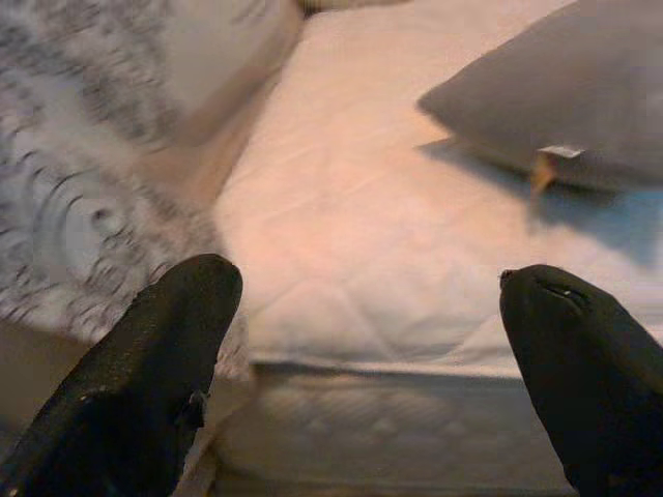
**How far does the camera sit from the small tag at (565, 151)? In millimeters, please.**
350

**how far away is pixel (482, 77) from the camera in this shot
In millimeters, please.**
431

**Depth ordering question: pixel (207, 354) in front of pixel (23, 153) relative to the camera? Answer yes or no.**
Yes

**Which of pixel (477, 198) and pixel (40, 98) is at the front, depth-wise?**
pixel (40, 98)

